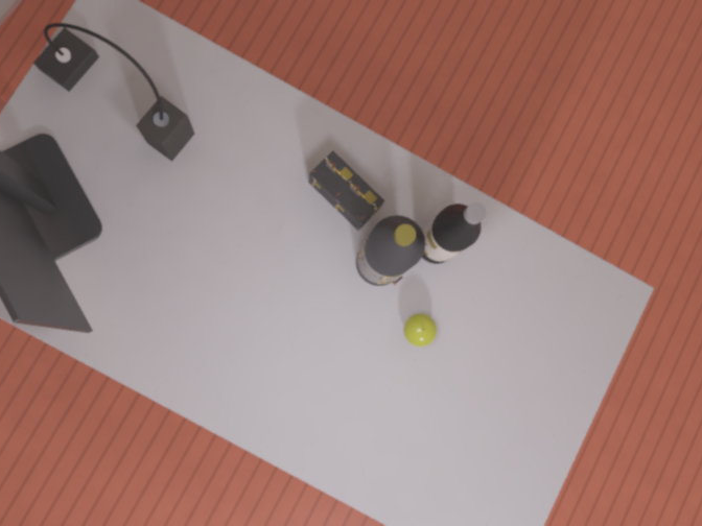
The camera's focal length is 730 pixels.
Need depth of the bottle at [452, 232] from the camera. Tell me briefly.
Estimated at 115.8 centimetres.
Need depth of the box at [345, 190] from the camera. Tell me briefly.
Estimated at 130.3 centimetres.
Need depth of the monitor at [0, 191] from the camera. Tell me briefly.
Estimated at 111.4 centimetres.
Need depth of pixel [463, 245] from the camera. Tell me briefly.
Estimated at 118.1 centimetres.
Need depth of pixel [374, 300] from the camera. Tell me briefly.
Estimated at 135.4 centimetres.
